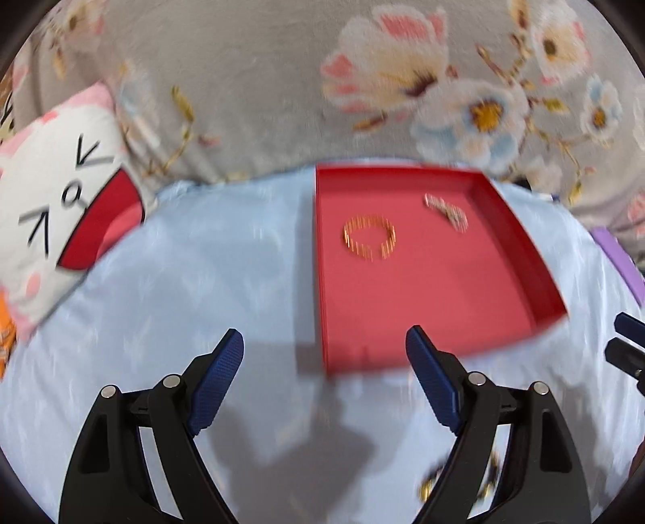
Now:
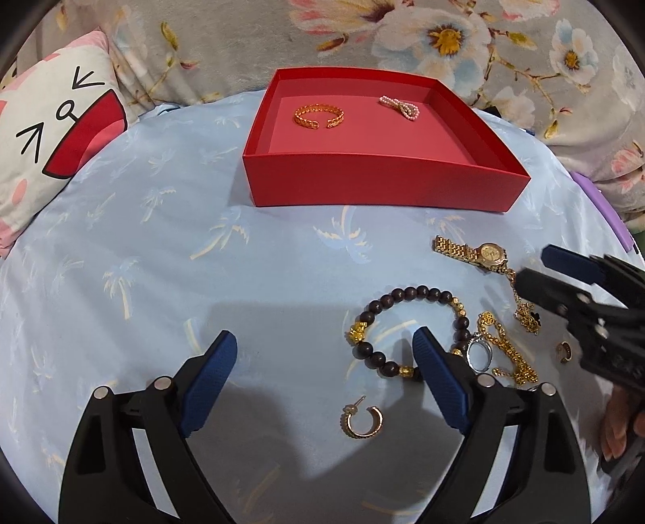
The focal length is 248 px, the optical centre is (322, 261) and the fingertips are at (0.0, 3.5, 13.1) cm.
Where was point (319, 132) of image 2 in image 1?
[373, 264]
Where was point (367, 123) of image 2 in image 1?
[418, 244]
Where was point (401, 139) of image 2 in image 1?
[454, 271]
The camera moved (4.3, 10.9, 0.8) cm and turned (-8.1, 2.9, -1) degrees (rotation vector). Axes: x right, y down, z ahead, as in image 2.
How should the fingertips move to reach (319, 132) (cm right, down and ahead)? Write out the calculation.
Match in image 1: (373, 264)
Lens distortion: too large to triangulate
Estimated depth ≈ 24.6 cm
Right of the camera ≈ -0.3 cm
Down from the camera ≈ -14.2 cm
Offset = (right, down, depth) - fingertips = (-0.3, -14.2, 24.6) - (0.0, 3.5, 13.1) = (-0.3, -17.7, 11.5) cm
Between the fingers? no
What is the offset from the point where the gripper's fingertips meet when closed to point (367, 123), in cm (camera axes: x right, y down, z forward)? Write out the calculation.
Match in image 1: (418, 244)
Lens distortion: too large to triangulate
Estimated depth ≈ 26.2 cm
Right of the camera ≈ 5.3 cm
Down from the camera ≈ -16.6 cm
Offset = (right, down, depth) - fingertips = (5.3, -16.6, 26.2) - (0.0, 3.5, 13.1) = (5.3, -20.1, 13.1) cm
Between the fingers? no
